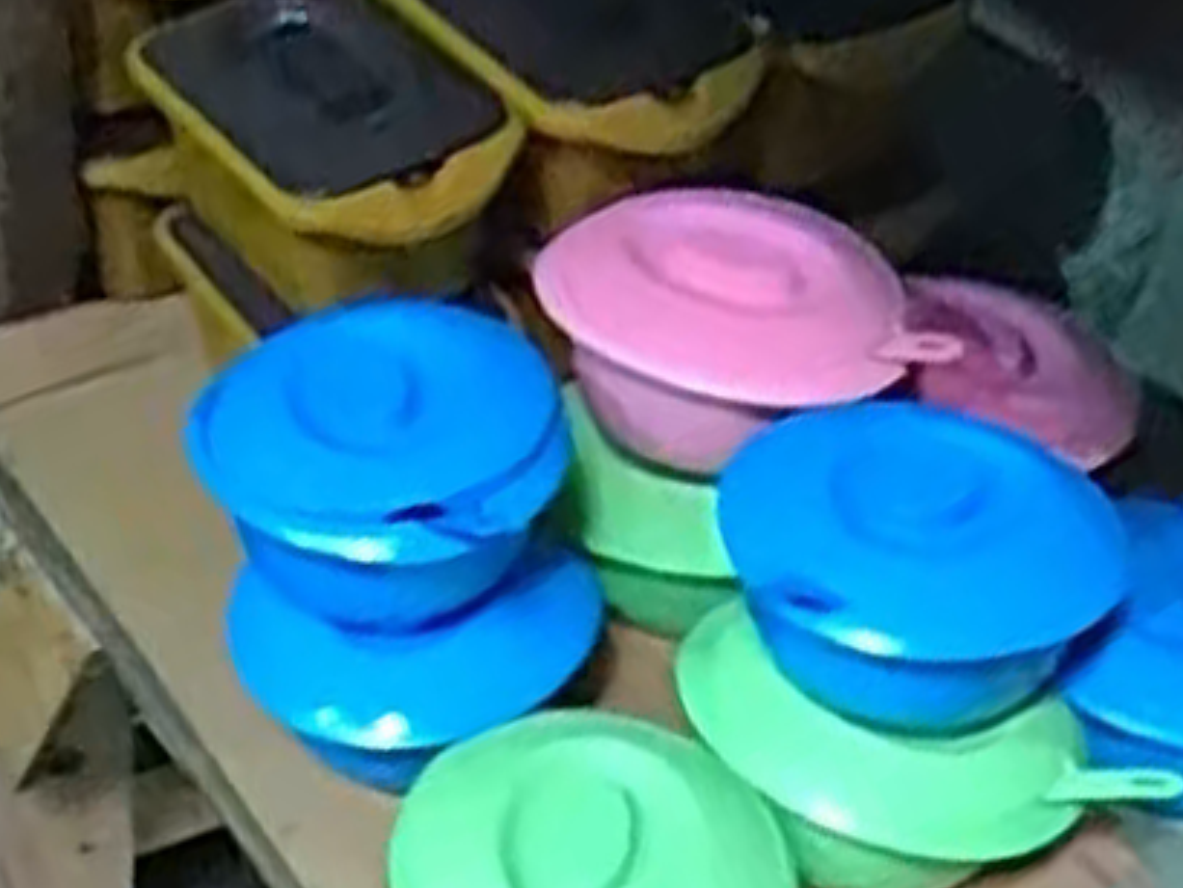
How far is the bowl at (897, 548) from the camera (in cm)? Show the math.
Endpoints: (727, 555), (1129, 555)
True size ≈ 18.9 cm
Apparent size = 1129 - 727 = 402 px
Focal length ≈ 2150 px
Distance = focal length × true size / apparent size = 2150 × 18.9 / 402 = 101.1 cm
